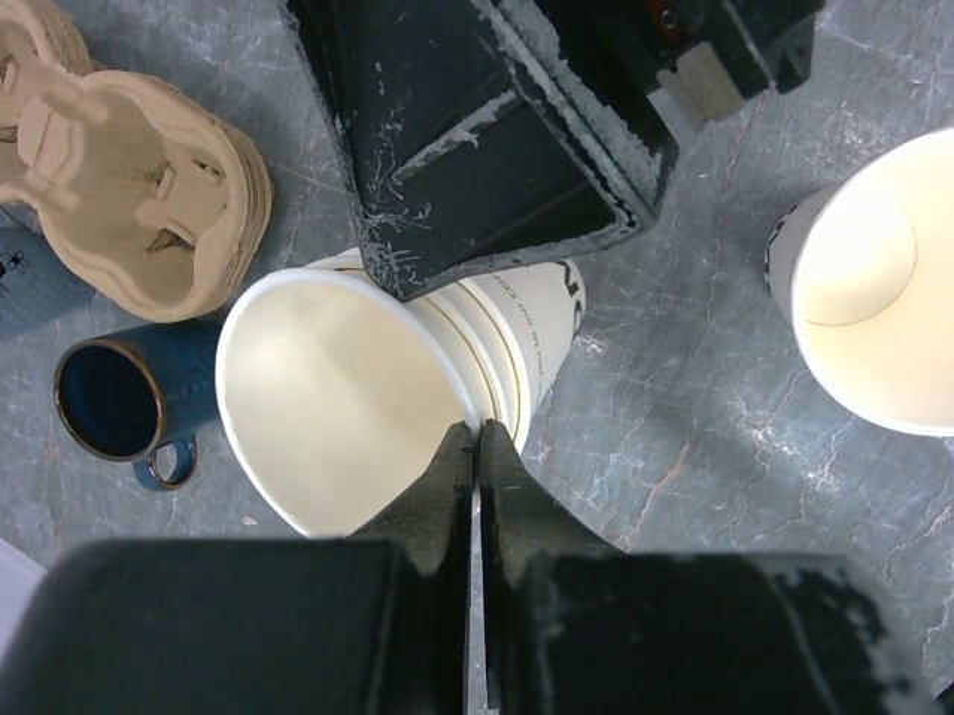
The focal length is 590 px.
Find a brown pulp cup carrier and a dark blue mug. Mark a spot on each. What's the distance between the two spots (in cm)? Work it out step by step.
Brown pulp cup carrier: pixel (151, 192), depth ≈ 31.6 cm
Dark blue mug: pixel (134, 391), depth ≈ 31.7 cm
Offset across the image ≈ 10.9 cm
Depth offset = 31.7 - 31.6 = 0.1 cm
Distance = sqrt(offset across the image^2 + depth offset^2) = sqrt(10.9^2 + 0.1^2) = 10.9 cm
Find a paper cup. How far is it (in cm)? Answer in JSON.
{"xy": [343, 383], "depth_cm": 19.8}
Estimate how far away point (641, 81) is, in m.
0.077
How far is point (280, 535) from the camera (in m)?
0.381
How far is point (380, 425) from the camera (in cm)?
20.4
